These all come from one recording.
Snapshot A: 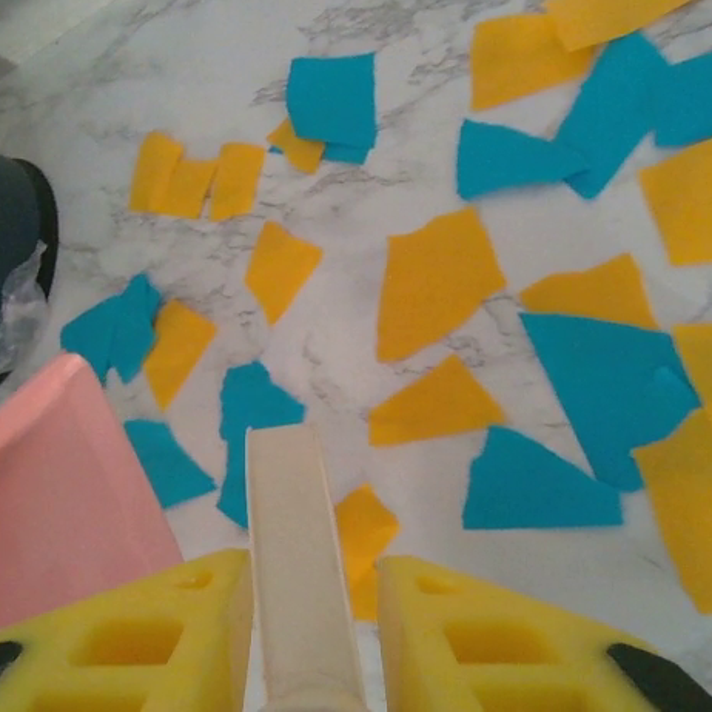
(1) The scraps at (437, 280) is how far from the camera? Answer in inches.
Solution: From the lens, the scraps at (437, 280) is about 11.9 inches away.
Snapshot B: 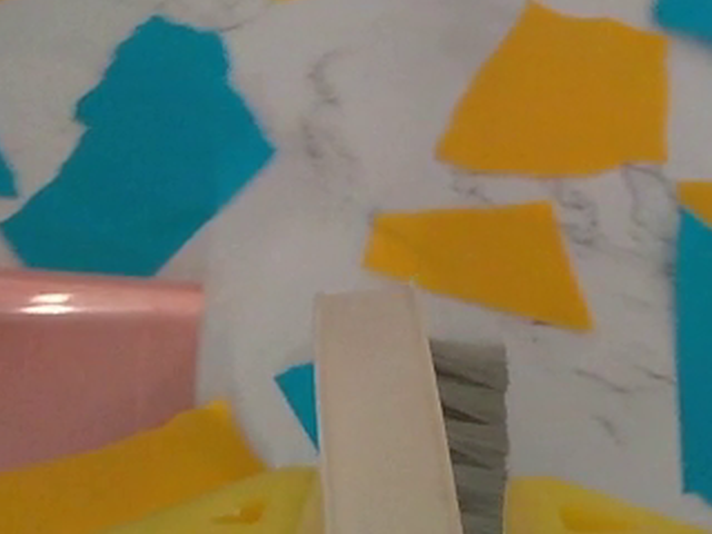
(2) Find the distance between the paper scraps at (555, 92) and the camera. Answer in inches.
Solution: In this image, the depth of the paper scraps at (555, 92) is roughly 11.1 inches.
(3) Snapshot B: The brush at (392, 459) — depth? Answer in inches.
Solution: The estimated depth of the brush at (392, 459) from the camera is 3.5 inches.
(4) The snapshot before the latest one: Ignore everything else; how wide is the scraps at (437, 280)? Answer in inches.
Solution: The breadth of the scraps at (437, 280) is about 2.5 inches.
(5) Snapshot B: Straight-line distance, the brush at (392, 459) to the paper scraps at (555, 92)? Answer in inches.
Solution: A straight line from the brush at (392, 459) to the paper scraps at (555, 92) would be 8.2 inches long.
